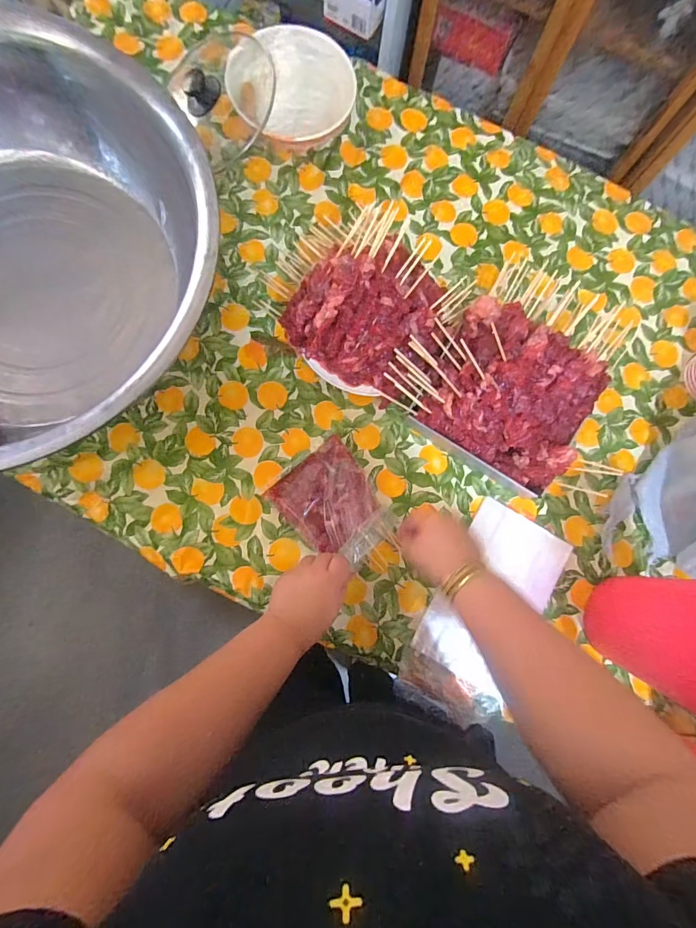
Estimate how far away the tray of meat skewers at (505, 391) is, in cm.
62.5
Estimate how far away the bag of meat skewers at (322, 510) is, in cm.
59.2
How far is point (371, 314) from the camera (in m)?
0.53
